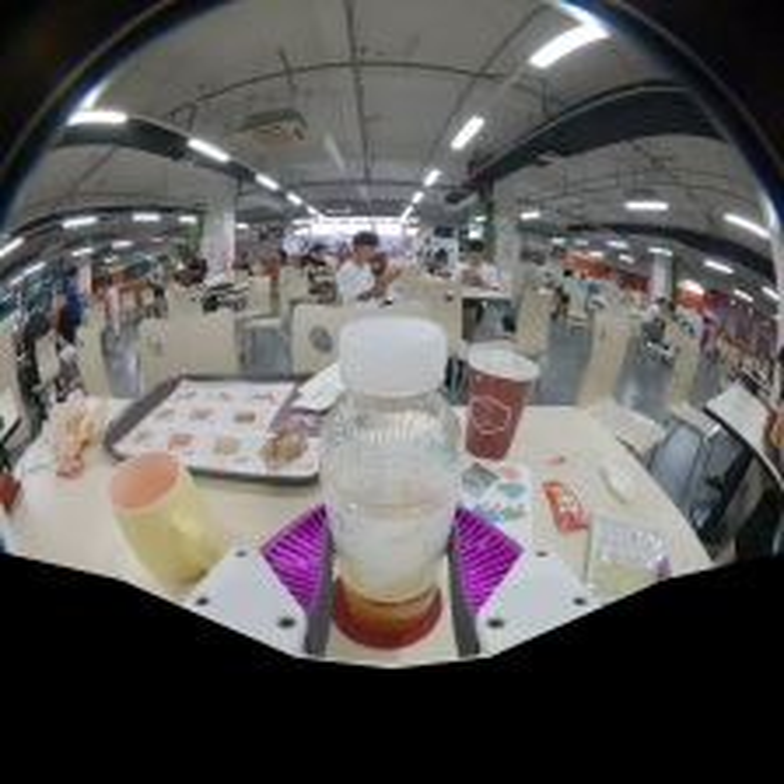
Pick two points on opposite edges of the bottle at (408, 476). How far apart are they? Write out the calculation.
True size: about 4.6 cm
Opposite edges: (323, 476), (456, 476)
Size in pixels = 456 - 323 = 133 px
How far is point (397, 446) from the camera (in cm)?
9.3
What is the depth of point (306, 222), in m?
6.959
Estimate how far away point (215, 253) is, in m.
5.653
